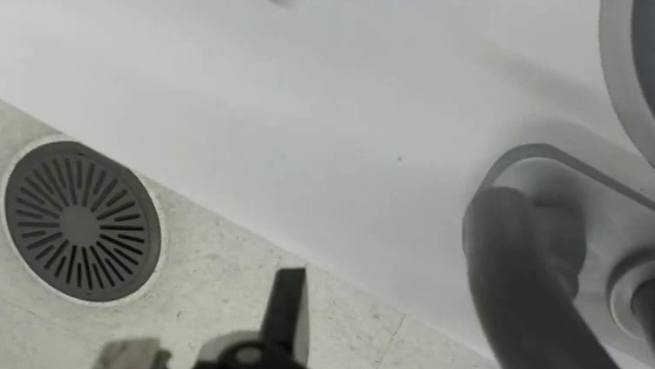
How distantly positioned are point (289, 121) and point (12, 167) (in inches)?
29.98

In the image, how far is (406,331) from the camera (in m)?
0.864

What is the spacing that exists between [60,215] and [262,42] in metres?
0.734

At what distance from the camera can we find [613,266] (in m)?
0.265

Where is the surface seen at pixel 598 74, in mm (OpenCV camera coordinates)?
(111, -45, 259)

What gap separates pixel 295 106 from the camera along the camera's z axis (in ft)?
0.974

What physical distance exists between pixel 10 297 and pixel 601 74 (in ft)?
3.273

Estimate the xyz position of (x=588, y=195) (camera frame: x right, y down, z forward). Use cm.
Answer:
(10.9, 0.5, 26.2)

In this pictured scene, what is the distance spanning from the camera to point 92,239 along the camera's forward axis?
36.56 inches

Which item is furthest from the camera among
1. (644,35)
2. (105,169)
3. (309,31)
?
(105,169)

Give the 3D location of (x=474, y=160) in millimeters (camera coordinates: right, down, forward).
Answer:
(65, -11, 282)

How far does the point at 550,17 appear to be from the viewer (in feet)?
0.845

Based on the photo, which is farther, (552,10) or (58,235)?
(58,235)

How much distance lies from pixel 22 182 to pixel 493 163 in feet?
2.702

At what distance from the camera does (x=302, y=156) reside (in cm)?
30.4

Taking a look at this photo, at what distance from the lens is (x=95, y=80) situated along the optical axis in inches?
12.54

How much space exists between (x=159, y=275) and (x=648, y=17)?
2.600 ft

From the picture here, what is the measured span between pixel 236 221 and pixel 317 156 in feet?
0.182

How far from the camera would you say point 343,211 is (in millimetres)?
306

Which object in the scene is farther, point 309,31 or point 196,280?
point 196,280

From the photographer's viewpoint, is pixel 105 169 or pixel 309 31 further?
pixel 105 169

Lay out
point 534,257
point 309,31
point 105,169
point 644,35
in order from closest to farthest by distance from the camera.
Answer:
point 534,257 < point 644,35 < point 309,31 < point 105,169

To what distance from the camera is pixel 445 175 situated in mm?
288
